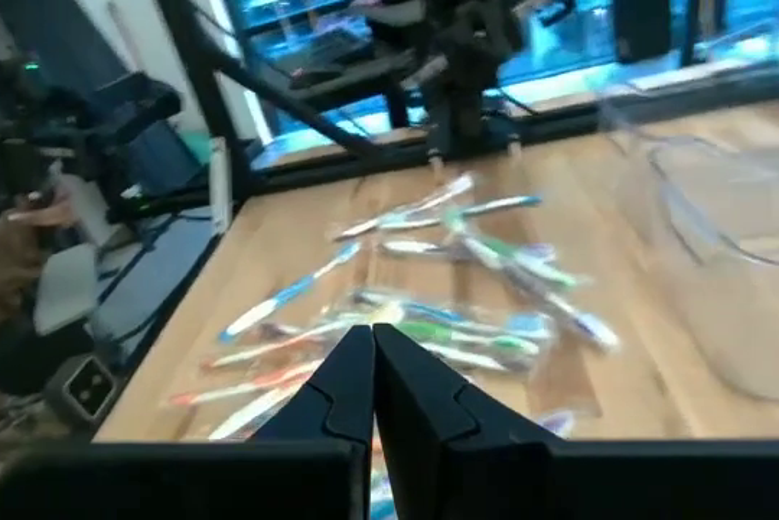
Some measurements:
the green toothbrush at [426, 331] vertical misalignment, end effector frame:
Down 137 mm
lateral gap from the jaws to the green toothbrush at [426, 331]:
Right 65 mm
